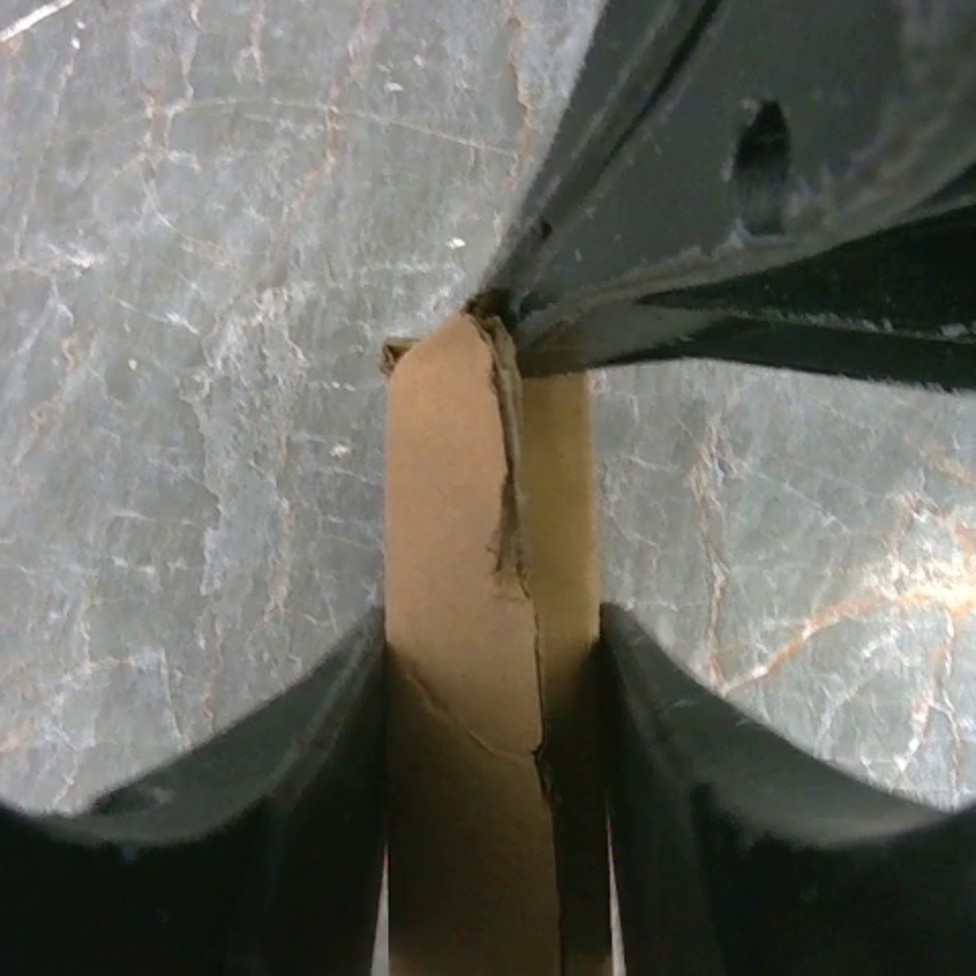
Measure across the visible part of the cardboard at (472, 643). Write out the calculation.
True size ≈ 2.8 cm
Opposite edges: (389, 644), (592, 643)
Apparent size = √((592 − 389)² + (644 − 643)²) = 203 px
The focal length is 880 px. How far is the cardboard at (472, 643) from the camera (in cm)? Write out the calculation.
Distance = focal length × true size ÷ apparent size = 880 × 2.8 ÷ 203 = 12.1 cm
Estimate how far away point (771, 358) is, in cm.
11.0
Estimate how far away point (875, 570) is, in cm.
24.8
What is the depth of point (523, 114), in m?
0.275
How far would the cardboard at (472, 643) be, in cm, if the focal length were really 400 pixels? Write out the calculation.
Distance = focal length × true size ÷ apparent size = 400 × 2.8 ÷ 203 = 5.5 cm
